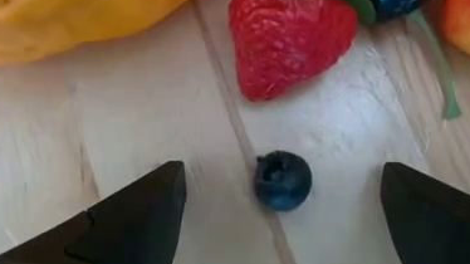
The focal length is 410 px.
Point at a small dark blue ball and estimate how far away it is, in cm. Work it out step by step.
Pixel: (283, 177)
Opposite edges: (282, 151), (282, 210)
Size in pixels = 210 − 151 = 59 px
Real size ≈ 1.5 cm
Distance from the camera = focal length × real size / size in pixels = 410 × 1.5 / 59 = 10.4 cm
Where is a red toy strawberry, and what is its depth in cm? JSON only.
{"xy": [297, 8], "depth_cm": 9.0}
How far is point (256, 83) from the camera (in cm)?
10.3
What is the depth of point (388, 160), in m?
0.112
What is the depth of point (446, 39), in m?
0.118
